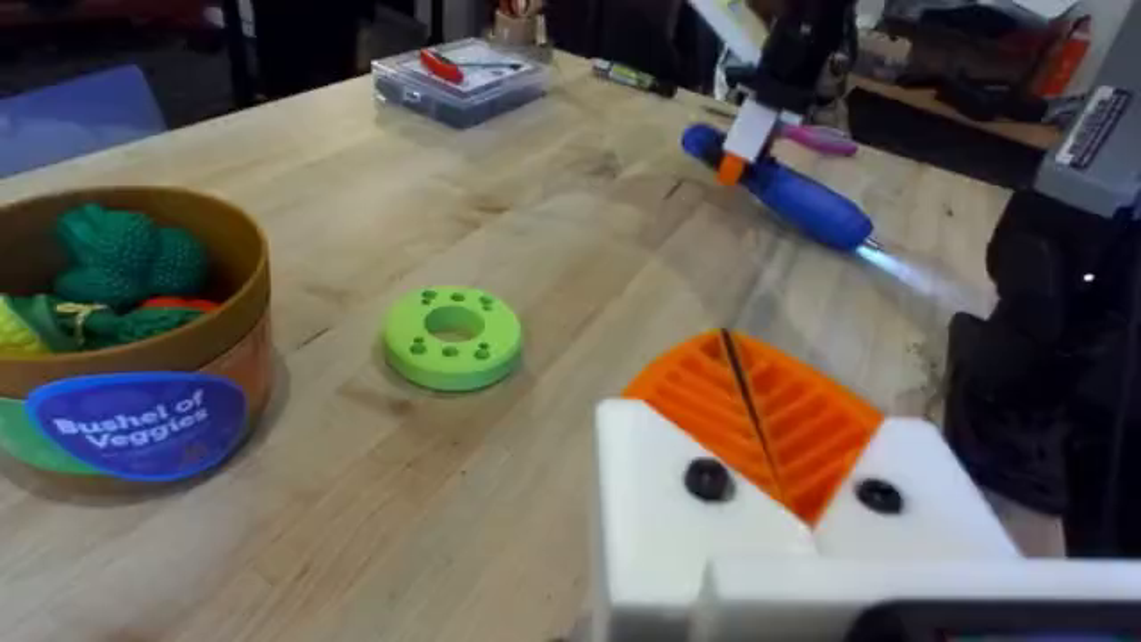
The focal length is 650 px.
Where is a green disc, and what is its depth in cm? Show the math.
Location: (453, 330)
Edge pixels: (380, 339), (521, 339)
Size in pixels = 521 - 380 = 141 px
Actual size ≈ 8.6 cm
Depth = focal length · actual size / size in pixels = 650 · 8.6 / 141 = 39.6 cm
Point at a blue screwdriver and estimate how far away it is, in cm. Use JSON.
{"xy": [822, 213], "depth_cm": 61.4}
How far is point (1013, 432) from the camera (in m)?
0.417
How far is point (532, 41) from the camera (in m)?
0.914
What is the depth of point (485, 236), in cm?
54.3
